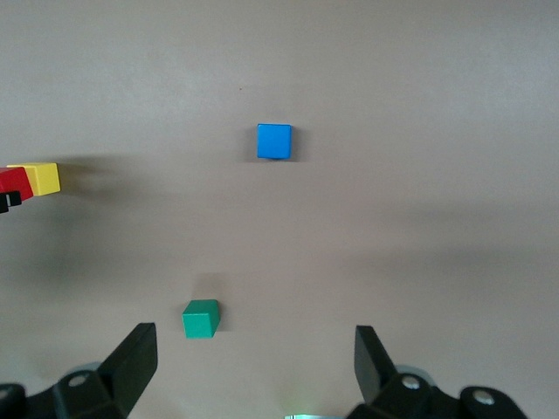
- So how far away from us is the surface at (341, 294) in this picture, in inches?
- 23.8 inches
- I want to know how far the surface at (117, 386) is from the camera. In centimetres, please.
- 11.6 centimetres
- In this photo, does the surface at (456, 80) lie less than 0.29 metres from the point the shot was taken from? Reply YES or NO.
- NO
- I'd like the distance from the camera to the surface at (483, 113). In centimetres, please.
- 51.9 centimetres
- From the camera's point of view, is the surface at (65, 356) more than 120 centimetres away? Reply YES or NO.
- NO
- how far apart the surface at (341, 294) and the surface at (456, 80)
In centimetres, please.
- 39.4 centimetres
